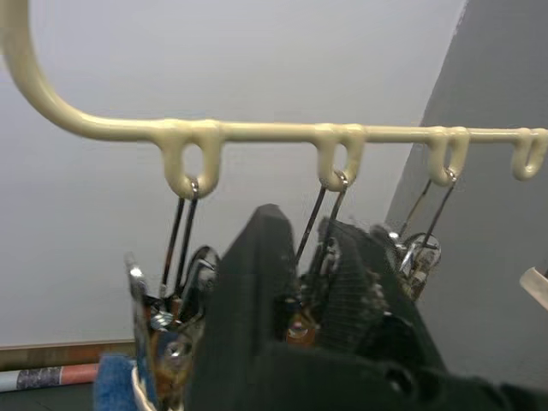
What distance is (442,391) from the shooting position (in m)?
0.047

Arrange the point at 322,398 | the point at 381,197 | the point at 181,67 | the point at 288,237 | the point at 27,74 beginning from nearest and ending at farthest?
the point at 322,398, the point at 288,237, the point at 27,74, the point at 181,67, the point at 381,197

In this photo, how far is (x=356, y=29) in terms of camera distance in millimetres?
788

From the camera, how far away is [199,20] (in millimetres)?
678

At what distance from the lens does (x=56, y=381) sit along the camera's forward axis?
871 millimetres

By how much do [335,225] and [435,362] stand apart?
44mm

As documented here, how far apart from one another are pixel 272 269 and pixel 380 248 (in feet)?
0.095

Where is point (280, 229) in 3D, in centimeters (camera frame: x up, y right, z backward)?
(-0.6, 0.2, -8.7)

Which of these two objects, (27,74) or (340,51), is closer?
(27,74)

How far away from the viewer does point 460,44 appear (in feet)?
2.675

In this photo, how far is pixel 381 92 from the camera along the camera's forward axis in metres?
0.865

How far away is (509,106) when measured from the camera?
2.466 ft

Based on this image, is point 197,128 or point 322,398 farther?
point 197,128

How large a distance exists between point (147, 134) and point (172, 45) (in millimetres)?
671

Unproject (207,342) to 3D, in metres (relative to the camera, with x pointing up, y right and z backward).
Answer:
(-0.028, -0.014, -0.068)

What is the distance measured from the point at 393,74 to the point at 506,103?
26.6 cm

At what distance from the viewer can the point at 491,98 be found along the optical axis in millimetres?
781

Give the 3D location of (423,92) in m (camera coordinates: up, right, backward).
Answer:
(0.304, 0.405, -0.901)

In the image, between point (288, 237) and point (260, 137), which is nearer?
point (288, 237)

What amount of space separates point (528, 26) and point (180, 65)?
723 mm

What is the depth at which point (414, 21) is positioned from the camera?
0.824 metres

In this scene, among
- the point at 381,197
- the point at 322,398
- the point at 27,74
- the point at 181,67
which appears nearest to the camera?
the point at 322,398

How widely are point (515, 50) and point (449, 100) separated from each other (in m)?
0.183
